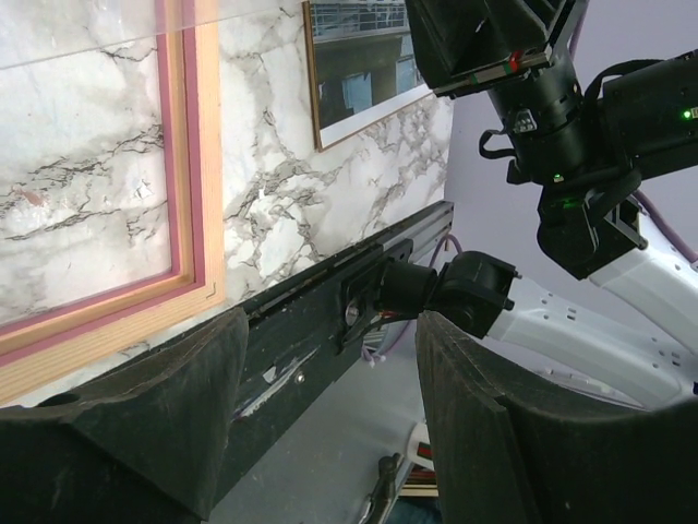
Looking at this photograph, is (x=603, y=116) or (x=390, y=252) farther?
(x=390, y=252)

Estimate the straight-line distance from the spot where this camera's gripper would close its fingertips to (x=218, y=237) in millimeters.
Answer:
117

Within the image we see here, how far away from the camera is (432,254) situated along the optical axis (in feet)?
2.38

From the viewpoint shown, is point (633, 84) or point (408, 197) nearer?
point (633, 84)

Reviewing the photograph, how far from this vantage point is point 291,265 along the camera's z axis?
1.139ft

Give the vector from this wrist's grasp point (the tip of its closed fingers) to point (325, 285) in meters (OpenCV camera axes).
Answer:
(-0.019, -0.001, 0.260)

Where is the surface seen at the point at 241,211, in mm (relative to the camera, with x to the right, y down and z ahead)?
(-72, -37, 280)

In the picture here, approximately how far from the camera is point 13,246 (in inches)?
6.48

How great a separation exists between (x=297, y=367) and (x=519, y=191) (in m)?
0.52

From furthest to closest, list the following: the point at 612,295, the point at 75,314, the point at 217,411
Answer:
1. the point at 612,295
2. the point at 75,314
3. the point at 217,411

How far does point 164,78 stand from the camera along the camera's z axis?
0.677 feet

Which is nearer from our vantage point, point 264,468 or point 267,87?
point 267,87

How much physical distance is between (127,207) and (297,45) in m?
0.17

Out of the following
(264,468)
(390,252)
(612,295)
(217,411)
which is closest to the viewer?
(217,411)

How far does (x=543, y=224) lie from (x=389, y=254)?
21.5 centimetres

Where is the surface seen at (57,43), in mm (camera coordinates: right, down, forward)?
(-114, -87, 164)

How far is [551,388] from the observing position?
81mm

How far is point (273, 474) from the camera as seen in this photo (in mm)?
385

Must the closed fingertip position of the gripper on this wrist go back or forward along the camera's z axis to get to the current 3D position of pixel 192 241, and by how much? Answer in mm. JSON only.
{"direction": "forward", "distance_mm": 83}

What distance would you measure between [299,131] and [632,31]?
54.5cm

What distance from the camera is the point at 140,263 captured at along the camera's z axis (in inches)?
8.58

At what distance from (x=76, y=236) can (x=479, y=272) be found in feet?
1.22

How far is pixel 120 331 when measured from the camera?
19.3cm

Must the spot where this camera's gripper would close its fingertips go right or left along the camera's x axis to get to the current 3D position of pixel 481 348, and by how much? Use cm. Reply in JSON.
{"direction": "right", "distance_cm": 3.8}

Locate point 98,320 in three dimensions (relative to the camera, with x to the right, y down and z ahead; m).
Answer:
(-0.113, 0.024, 0.189)

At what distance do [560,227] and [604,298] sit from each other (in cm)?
46.2

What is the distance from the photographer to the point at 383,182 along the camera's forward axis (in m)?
0.48
